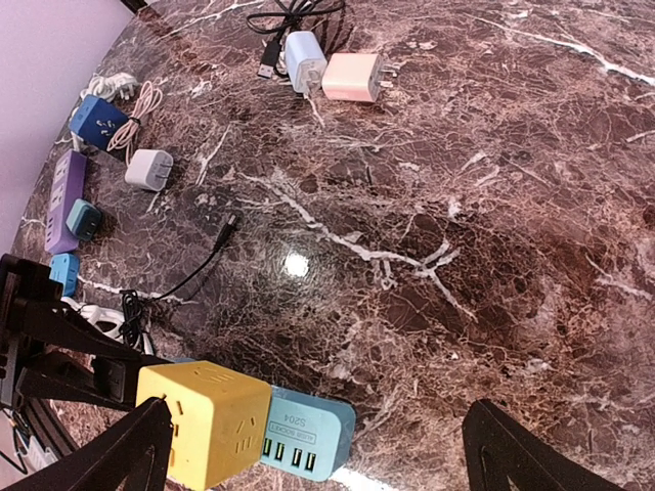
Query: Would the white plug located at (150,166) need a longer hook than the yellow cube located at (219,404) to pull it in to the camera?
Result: yes
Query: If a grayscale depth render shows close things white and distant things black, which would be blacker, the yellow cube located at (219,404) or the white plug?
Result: the white plug
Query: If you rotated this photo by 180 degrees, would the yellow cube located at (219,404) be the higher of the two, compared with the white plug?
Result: yes
